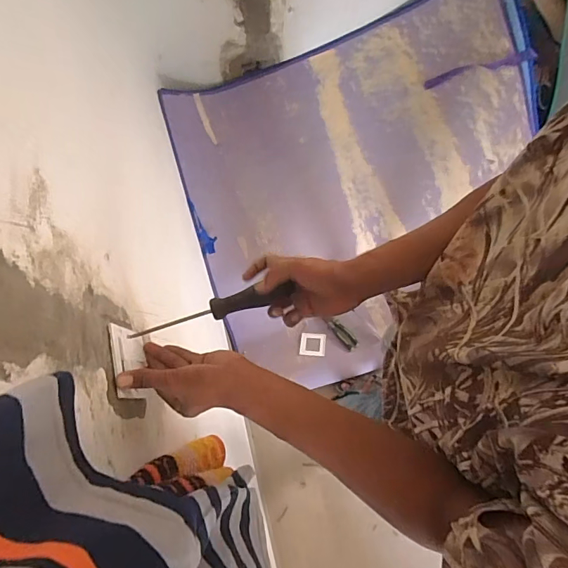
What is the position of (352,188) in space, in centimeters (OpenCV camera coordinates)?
(24.2, -33.9, 147.0)

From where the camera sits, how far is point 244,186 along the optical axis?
1437 mm

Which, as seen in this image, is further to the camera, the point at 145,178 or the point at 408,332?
the point at 145,178

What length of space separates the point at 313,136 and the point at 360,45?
32.2cm

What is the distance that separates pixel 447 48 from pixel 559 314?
1.308 meters

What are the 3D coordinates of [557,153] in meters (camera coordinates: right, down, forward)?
(0.213, -0.102, 0.325)

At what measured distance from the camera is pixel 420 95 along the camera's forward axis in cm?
135.9

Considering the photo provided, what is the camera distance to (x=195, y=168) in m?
1.371

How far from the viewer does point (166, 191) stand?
155.3 cm

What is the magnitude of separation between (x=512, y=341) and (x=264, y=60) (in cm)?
136.8

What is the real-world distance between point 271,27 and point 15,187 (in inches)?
46.84

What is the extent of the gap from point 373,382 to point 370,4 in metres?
1.219

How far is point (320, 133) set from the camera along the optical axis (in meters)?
1.449

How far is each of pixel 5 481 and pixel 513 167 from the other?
419mm

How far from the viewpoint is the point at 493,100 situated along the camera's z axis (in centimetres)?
125.1

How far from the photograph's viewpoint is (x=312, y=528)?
1.358 m

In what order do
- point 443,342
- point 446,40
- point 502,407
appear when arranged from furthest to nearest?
point 446,40
point 443,342
point 502,407

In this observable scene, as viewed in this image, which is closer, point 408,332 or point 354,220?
point 408,332

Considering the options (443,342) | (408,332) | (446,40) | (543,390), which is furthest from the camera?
(446,40)

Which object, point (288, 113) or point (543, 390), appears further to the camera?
point (288, 113)

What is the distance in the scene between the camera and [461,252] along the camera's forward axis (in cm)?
42.8

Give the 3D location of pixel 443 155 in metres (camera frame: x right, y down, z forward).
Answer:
(0.518, -0.419, 1.354)

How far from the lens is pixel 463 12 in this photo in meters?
1.229
